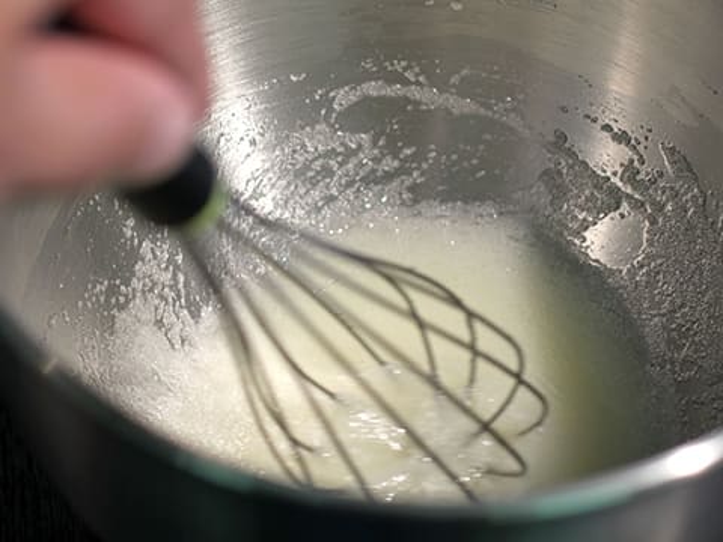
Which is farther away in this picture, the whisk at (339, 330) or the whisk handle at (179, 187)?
the whisk

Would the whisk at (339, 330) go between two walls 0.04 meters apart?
no

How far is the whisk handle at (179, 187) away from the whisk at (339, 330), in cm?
16.8 centimeters

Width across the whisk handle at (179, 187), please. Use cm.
2.2 centimeters

